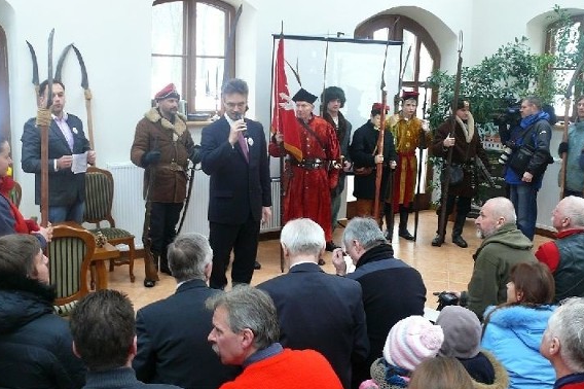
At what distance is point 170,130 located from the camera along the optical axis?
18.6ft

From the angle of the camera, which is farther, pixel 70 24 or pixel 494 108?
pixel 494 108

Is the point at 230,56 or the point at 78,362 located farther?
the point at 230,56

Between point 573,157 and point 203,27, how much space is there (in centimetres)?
387

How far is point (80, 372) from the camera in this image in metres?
2.24

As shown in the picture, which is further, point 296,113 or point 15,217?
point 296,113

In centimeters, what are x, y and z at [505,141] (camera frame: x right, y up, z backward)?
(229, 57, -736)

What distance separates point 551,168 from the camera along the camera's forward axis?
7653mm

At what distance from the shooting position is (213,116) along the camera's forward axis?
6.95 m

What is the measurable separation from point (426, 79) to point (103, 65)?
438cm

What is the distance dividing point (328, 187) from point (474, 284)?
3.29 m

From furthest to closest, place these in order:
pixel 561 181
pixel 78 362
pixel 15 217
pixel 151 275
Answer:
1. pixel 561 181
2. pixel 151 275
3. pixel 15 217
4. pixel 78 362

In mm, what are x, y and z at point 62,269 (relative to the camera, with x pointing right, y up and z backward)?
(-1322, -429, -3970)

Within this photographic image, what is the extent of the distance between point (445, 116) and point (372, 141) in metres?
1.14

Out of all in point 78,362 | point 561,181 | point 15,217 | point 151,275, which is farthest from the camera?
point 561,181

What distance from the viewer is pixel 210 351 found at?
236cm

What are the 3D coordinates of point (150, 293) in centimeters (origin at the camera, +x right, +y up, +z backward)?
(-112, -79, -546)

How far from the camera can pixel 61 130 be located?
17.0ft

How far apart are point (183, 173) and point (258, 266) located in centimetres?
118

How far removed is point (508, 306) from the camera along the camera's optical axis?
9.07 ft

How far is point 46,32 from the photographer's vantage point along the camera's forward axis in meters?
5.69

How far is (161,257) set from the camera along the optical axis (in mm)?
5947

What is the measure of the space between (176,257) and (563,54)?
20.3 feet
